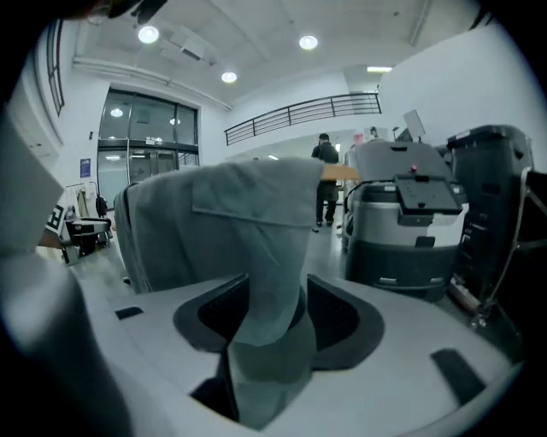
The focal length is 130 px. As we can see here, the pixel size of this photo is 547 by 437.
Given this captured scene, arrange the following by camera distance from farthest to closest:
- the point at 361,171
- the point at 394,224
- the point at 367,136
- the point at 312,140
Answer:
1. the point at 312,140
2. the point at 367,136
3. the point at 361,171
4. the point at 394,224

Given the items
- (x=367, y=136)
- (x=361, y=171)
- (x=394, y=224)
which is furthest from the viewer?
(x=367, y=136)

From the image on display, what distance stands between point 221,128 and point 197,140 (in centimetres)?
133.8

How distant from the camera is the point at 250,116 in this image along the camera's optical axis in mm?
4584

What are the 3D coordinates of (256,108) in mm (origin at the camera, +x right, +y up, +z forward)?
(-760, 4281, 4399)

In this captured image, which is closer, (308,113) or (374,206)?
(374,206)

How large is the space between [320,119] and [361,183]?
13.844 ft

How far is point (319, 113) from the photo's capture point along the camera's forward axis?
3.444 meters

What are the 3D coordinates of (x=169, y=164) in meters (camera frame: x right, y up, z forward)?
(-3.609, 1.673, 3.515)

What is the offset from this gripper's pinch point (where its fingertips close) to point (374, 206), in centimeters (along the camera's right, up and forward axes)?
(37.9, 7.9, 30.6)

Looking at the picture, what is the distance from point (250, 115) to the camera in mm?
4572

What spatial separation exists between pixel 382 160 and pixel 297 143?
472.1 cm

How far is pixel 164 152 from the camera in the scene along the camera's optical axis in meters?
3.284

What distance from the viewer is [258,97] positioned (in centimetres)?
425.2

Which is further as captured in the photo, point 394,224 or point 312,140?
point 312,140

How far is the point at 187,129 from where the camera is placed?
3965mm

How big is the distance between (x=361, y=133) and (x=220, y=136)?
19.042 feet

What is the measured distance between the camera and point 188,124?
3948mm

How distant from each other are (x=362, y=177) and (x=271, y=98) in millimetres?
5641

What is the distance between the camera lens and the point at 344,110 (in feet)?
10.197

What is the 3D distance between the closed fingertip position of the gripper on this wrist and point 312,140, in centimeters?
506.8

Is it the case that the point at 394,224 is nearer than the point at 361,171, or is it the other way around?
the point at 394,224

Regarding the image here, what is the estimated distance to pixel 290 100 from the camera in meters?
3.794

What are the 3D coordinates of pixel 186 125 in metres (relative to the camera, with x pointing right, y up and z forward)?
(-3.493, 3.450, 3.902)

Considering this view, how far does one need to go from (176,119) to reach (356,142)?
5.800m
